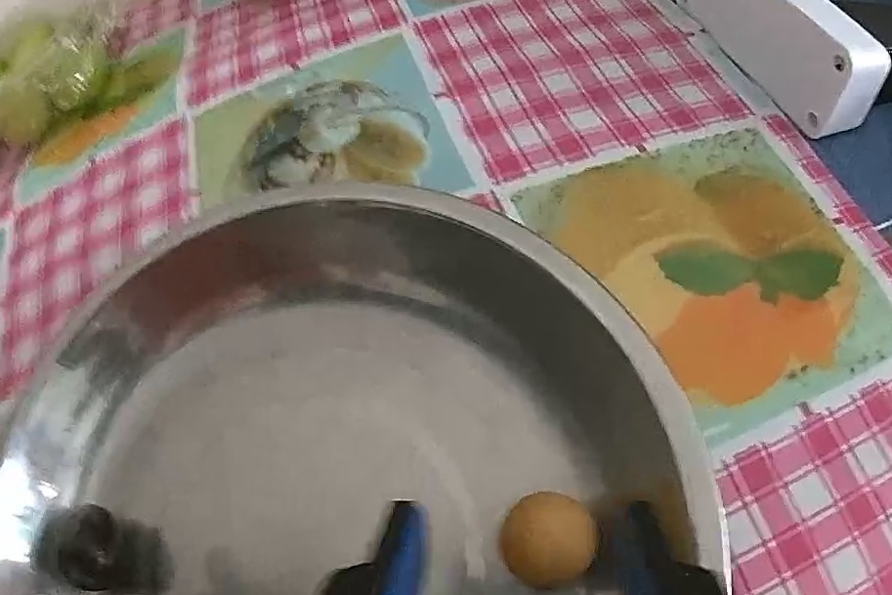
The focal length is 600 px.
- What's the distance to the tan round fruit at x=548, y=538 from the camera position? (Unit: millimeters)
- 146 mm.
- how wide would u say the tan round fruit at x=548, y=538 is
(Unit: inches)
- 1.0 in.
